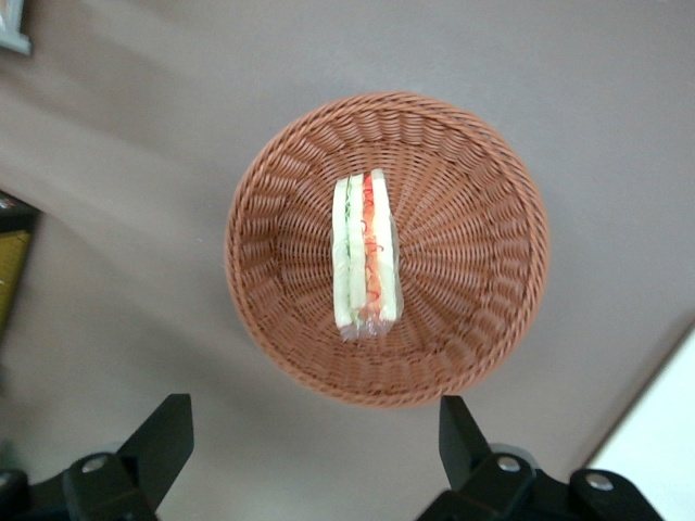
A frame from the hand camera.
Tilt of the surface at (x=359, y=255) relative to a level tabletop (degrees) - 42 deg
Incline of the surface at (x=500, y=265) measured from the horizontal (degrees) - 62 deg
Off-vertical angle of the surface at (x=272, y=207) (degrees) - 30 deg
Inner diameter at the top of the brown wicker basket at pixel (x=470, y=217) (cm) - 27.3 cm
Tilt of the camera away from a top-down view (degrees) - 13 deg
